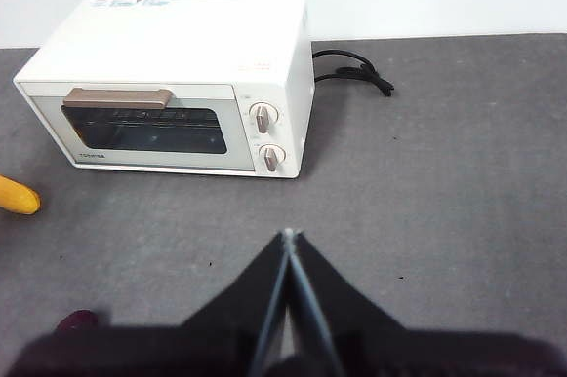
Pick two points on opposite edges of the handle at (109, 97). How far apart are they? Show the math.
Actual size ≈ 13.6 cm
Endpoints: (64, 97), (170, 99)
Size in the image = √((170 − 64)² + (99 − 97)²) = 106 px
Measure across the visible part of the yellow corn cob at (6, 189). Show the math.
Actual size ≈ 4.0 cm
Endpoints: (0, 206), (10, 179)
Size in the image = √((10 − 0)² + (206 − 179)²) = 29 px
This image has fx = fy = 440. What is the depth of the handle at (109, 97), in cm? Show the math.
Distance = focal length × actual size / size in the image = 440 × 13.6 / 106 = 56.5 cm
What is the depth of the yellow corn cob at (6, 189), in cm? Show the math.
Distance = focal length × actual size / size in the image = 440 × 4.0 / 29 = 60.7 cm
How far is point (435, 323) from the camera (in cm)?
50.8
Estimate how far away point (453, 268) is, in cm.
55.2
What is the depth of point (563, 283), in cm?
52.5
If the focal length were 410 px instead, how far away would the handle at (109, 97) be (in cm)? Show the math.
Distance = focal length × actual size / size in the image = 410 × 13.6 / 106 = 52.6 cm
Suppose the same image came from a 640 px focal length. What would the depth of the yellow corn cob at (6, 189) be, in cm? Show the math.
Distance = focal length × actual size / size in the image = 640 × 4.0 / 29 = 88.3 cm
